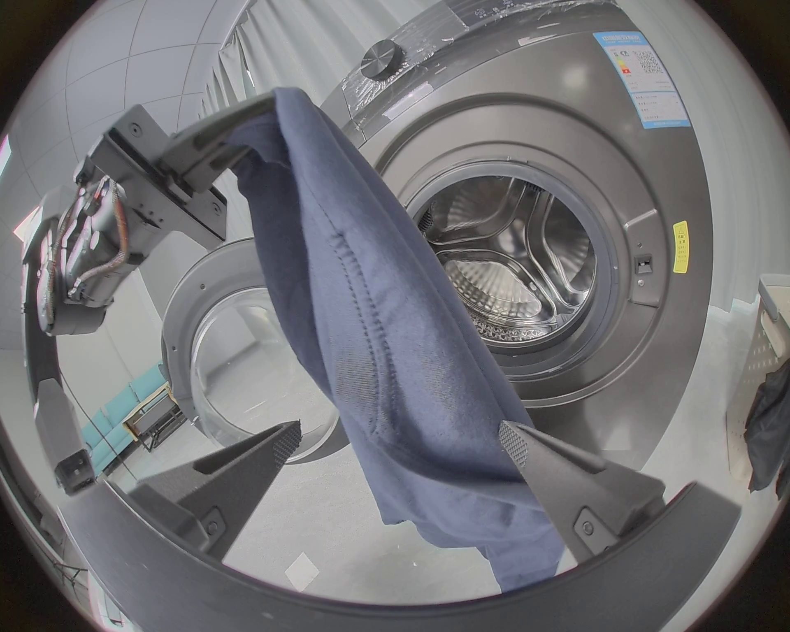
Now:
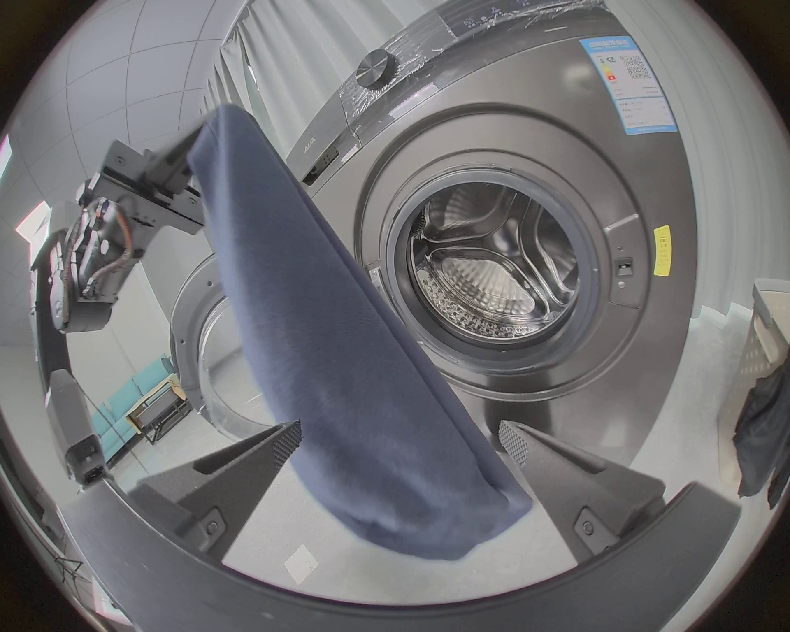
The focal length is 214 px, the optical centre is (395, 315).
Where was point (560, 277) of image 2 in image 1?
[567, 278]
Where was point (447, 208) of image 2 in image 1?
[450, 210]
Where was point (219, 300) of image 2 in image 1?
[213, 303]
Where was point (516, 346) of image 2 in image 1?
[528, 350]
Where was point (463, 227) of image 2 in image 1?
[467, 228]
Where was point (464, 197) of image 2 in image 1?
[467, 198]
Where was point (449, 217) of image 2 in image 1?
[451, 219]
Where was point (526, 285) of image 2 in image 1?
[532, 287]
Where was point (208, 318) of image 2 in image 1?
[201, 323]
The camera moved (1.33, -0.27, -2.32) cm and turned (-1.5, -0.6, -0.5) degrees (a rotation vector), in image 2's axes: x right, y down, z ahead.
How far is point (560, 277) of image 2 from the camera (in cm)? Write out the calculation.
Match in image 1: (567, 278)
Lens distortion: too large to triangulate
Depth by eye ~ 44.6 cm
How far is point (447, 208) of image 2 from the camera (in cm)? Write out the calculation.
Match in image 1: (450, 210)
Lens distortion: too large to triangulate
Depth by eye ~ 53.7 cm
